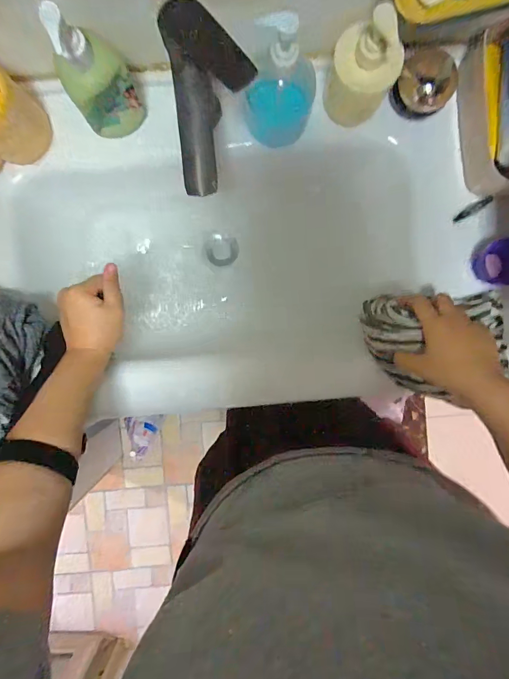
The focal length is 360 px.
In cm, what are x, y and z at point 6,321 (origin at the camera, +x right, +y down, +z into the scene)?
(-31.5, -2.3, 45.8)

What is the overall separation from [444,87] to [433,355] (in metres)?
0.35

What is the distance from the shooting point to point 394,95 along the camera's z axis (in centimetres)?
47.7

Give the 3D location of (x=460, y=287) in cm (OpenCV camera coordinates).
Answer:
(29.9, -7.6, 52.2)

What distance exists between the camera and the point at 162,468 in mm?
1375

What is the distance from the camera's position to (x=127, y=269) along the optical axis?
0.60 meters

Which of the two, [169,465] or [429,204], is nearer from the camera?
[429,204]

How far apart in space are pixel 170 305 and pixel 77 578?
136.1 cm

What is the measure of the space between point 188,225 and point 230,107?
181mm

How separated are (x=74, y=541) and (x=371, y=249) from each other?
1.44 m

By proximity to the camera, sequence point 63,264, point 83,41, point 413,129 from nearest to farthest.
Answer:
point 83,41 → point 413,129 → point 63,264

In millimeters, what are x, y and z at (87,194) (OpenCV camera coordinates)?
(-261, -226, 560)

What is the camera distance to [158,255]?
602 millimetres

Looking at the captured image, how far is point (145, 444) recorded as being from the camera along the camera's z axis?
1.23 metres

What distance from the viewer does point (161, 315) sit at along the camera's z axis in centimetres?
60.8

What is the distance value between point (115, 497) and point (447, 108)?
148.4cm

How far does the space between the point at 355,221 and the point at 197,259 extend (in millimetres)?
267

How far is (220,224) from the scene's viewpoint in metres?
0.60

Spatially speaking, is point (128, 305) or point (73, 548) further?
point (73, 548)

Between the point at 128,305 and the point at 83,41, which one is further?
the point at 128,305

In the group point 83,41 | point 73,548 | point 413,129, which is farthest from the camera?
point 73,548

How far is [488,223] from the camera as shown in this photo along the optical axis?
0.50 meters

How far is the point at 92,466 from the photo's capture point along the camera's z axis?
4.215 feet
